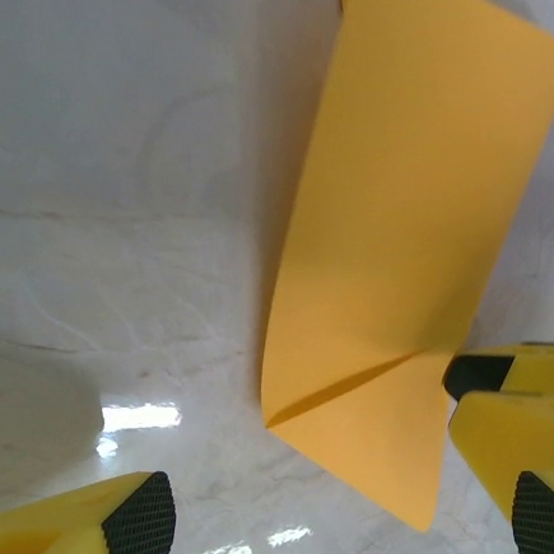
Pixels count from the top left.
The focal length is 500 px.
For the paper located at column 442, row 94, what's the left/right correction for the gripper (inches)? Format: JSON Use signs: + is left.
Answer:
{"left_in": -1.0}
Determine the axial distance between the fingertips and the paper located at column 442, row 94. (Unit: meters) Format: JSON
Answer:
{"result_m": 0.072}
